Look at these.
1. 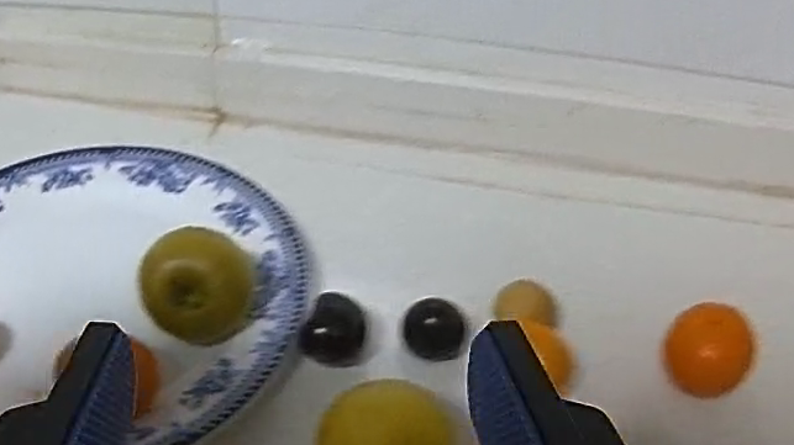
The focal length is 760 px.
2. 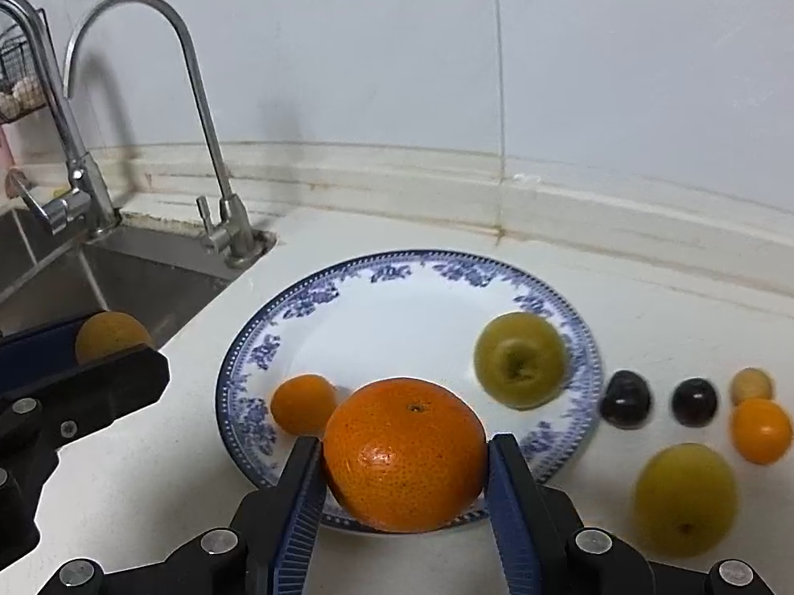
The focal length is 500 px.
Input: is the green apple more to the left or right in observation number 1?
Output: left
